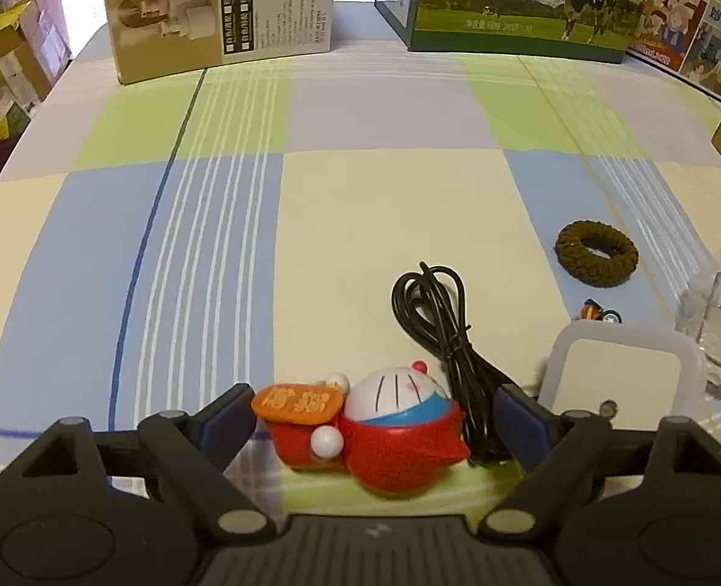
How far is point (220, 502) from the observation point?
0.066 metres

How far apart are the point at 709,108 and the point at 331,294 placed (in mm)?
522

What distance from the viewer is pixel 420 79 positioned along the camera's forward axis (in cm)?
33.8

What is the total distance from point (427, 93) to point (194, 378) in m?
0.265

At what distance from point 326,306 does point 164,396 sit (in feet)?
0.275

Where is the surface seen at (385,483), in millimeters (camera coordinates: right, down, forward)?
(8, 65, 146)

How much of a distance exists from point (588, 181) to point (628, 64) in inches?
11.53

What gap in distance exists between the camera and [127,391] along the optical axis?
0.178 metres

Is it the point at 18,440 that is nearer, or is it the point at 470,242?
the point at 18,440

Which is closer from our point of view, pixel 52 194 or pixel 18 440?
pixel 18 440

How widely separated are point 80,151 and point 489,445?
0.307 m

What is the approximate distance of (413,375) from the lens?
15.1 cm

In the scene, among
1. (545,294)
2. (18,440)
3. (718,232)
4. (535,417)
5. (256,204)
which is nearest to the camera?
(535,417)

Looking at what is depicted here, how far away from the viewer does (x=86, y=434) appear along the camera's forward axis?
8.2cm

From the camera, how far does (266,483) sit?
0.536 ft

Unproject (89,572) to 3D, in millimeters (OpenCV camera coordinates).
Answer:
(-36, 37, 44)

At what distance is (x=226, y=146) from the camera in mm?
272

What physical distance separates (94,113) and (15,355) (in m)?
0.204

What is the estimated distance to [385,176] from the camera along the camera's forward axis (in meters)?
0.265

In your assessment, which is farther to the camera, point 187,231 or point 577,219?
point 577,219

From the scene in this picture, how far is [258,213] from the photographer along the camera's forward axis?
242mm

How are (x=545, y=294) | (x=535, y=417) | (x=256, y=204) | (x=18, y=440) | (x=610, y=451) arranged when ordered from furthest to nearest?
(x=256, y=204), (x=545, y=294), (x=18, y=440), (x=535, y=417), (x=610, y=451)

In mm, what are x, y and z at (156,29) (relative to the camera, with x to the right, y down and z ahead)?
(-158, -199, 281)
